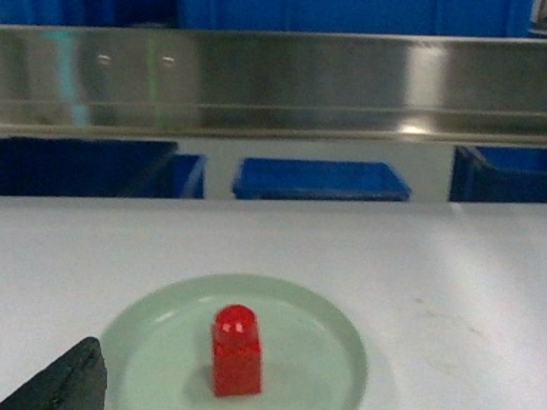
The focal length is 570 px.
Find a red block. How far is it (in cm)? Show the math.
Location: (234, 352)
Edges: (237, 305), (237, 395)
Size in pixels = 395 − 305 = 90 px
Actual size ≈ 5.9 cm
Distance from the camera = focal length × actual size ÷ size in pixels = 570 × 5.9 ÷ 90 = 37.4 cm
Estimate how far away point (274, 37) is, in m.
0.491
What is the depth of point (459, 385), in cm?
37.8
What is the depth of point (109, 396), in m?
0.350
